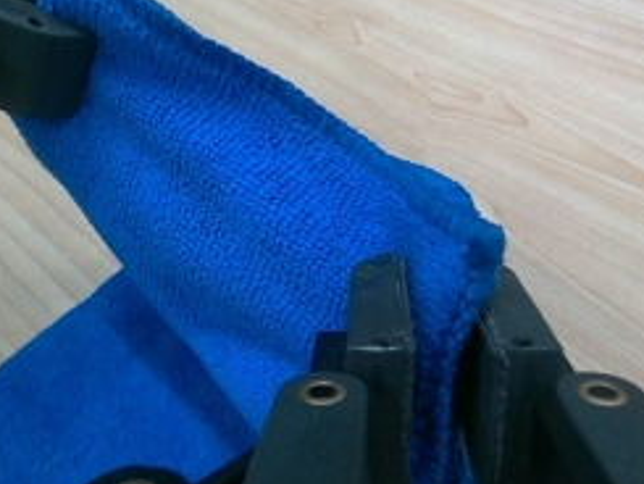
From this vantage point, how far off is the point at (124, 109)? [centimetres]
13.4 centimetres
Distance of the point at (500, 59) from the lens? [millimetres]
278 millimetres
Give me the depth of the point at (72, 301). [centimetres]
22.0 centimetres
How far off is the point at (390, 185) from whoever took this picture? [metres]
0.097 metres
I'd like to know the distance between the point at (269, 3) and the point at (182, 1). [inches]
2.0 inches
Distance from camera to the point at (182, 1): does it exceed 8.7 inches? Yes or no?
yes
